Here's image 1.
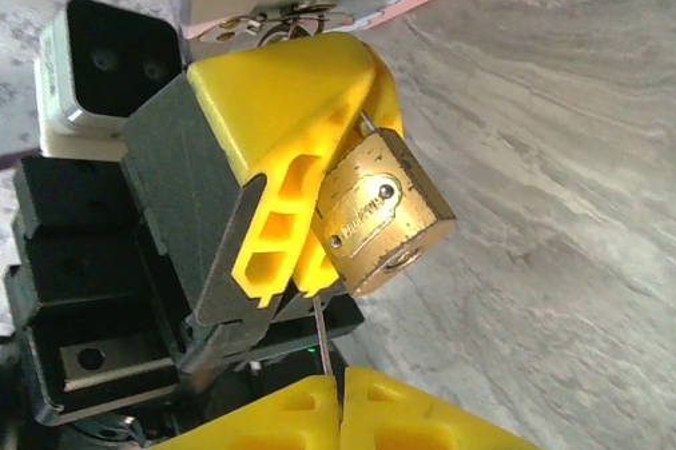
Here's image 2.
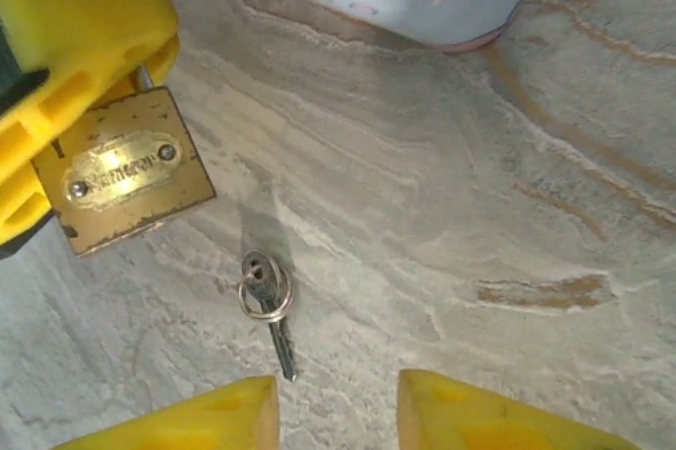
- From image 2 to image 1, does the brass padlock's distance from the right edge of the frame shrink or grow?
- shrink
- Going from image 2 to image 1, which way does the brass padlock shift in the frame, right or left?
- right
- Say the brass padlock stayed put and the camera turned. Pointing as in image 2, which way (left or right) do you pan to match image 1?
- left
